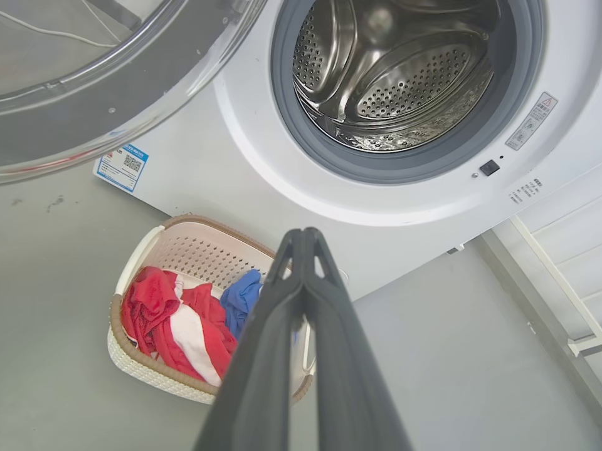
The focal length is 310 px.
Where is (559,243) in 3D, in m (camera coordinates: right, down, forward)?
(1.395, 0.099, 1.560)

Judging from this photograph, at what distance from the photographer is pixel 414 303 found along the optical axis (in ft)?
3.320

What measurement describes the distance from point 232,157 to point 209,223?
0.116m

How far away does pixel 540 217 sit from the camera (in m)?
1.606

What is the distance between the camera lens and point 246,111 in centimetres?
45.8

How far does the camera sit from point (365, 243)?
1.933 ft

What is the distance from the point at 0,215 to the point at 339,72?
28.31 inches

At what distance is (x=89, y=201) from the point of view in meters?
0.571

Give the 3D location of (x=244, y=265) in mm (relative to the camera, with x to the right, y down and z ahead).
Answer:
(-103, 74, 575)

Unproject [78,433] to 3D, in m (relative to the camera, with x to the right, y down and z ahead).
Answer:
(-0.288, 0.269, 0.401)

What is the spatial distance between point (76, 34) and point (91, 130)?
0.074 metres

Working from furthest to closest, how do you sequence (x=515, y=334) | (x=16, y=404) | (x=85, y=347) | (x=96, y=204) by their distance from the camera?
1. (x=515, y=334)
2. (x=96, y=204)
3. (x=85, y=347)
4. (x=16, y=404)

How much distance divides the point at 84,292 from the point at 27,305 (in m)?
0.071

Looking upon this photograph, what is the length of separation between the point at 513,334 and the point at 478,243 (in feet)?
1.663

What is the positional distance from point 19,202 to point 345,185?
21.06 inches

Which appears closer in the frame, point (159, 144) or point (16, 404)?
point (16, 404)

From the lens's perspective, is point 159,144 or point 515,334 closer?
point 159,144

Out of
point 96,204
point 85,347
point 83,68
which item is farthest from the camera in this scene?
point 96,204

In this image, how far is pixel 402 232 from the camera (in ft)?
1.822

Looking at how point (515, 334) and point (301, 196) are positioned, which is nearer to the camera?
point (301, 196)

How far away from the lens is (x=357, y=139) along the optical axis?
508 millimetres

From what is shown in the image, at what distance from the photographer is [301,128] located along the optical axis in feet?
1.528

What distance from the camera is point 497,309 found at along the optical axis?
4.479ft
